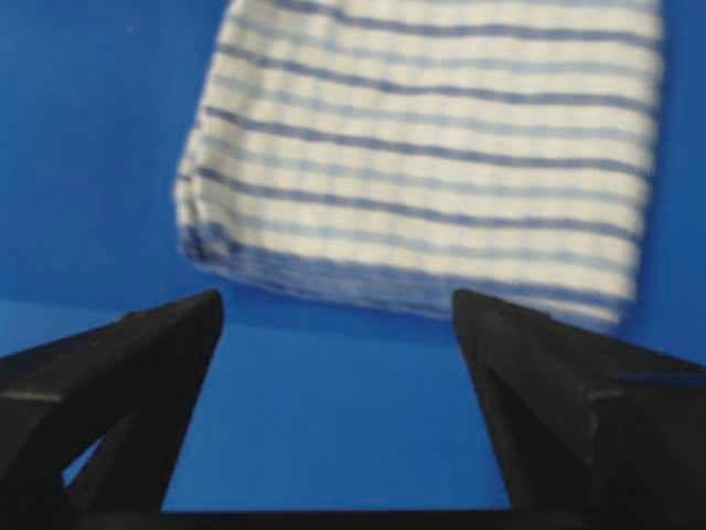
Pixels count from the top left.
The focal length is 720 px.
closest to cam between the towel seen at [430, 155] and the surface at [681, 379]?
surface at [681, 379]
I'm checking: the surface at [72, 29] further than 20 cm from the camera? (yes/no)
Yes
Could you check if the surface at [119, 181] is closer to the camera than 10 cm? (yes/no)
No
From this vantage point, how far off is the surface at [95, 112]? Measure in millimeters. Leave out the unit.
304
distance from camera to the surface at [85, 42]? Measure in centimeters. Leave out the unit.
31.1
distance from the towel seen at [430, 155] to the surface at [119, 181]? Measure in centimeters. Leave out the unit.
12.8
